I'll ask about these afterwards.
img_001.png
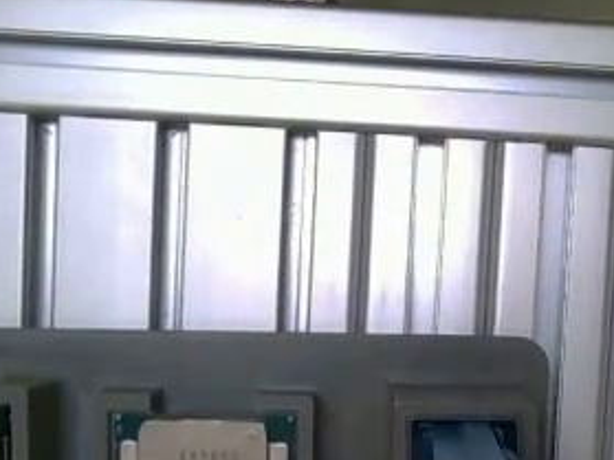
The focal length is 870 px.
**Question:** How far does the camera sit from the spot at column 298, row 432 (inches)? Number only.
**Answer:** 9.9

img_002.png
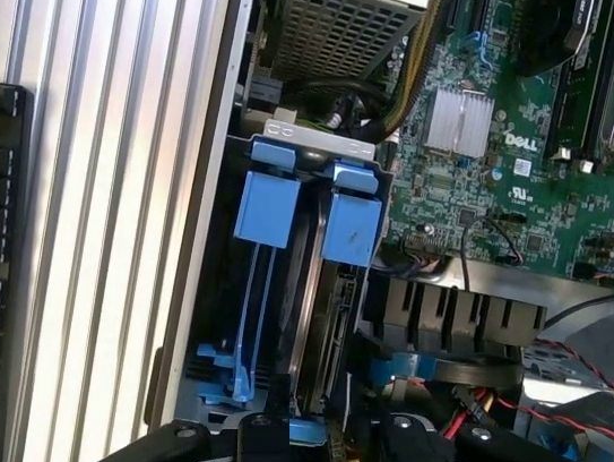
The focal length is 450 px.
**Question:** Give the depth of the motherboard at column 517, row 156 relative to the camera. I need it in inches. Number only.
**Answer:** 13.4

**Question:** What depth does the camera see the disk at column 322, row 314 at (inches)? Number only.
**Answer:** 7.2

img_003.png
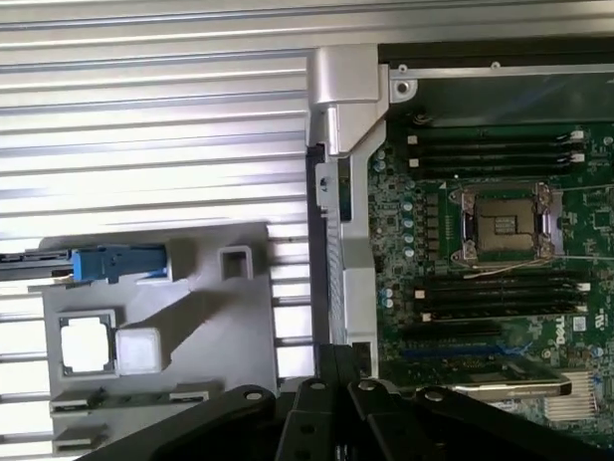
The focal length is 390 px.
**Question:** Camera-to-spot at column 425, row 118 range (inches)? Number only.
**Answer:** 13.2

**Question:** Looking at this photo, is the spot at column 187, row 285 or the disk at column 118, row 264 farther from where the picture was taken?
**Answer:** spot at column 187, row 285

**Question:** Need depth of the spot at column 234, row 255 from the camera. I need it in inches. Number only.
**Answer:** 13.5

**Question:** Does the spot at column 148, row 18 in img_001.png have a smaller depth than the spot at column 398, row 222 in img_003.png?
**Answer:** yes

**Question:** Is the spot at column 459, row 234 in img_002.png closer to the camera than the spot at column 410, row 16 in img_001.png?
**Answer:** no

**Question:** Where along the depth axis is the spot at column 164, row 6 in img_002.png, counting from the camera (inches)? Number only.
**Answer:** 12.6

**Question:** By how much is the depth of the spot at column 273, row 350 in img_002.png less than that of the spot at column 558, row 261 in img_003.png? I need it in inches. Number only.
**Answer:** 5.9

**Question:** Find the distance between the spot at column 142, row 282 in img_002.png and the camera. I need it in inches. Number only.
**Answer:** 12.6

